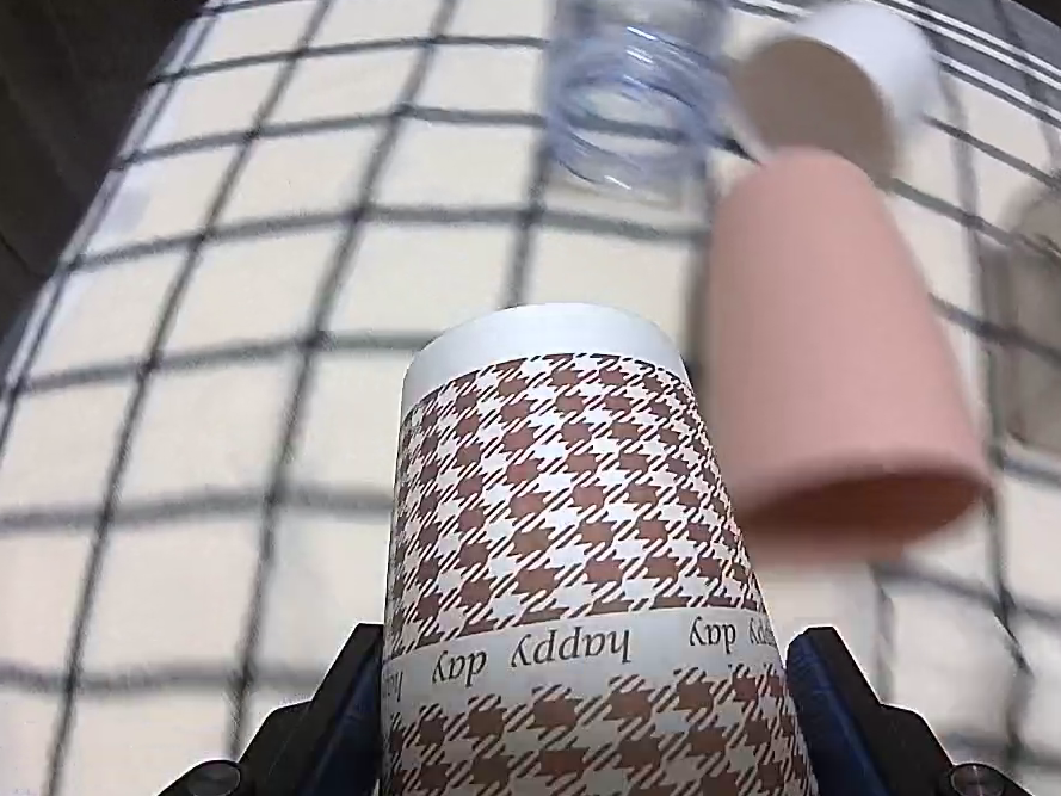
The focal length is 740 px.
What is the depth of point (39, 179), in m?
0.58
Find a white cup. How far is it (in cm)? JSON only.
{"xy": [831, 104], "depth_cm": 22.1}
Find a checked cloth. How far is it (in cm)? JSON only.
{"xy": [222, 384], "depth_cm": 21.3}
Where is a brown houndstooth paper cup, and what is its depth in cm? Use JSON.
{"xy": [568, 599], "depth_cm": 8.6}
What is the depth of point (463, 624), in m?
0.09
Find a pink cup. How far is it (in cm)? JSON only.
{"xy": [831, 361], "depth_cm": 15.9}
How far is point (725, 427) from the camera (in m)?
0.17
